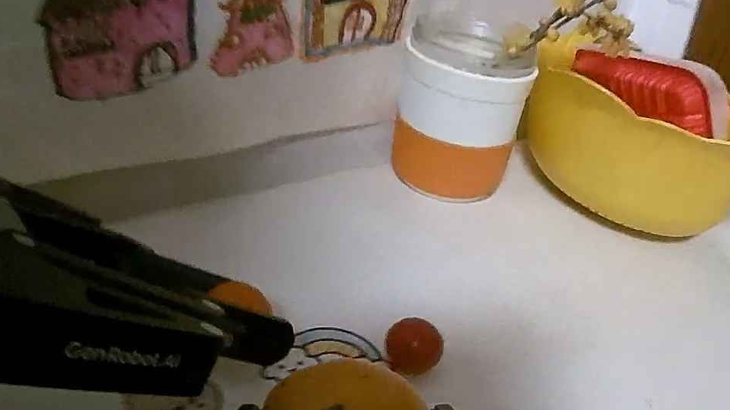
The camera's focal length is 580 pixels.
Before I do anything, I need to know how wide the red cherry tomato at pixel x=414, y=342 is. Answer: about 1.0in
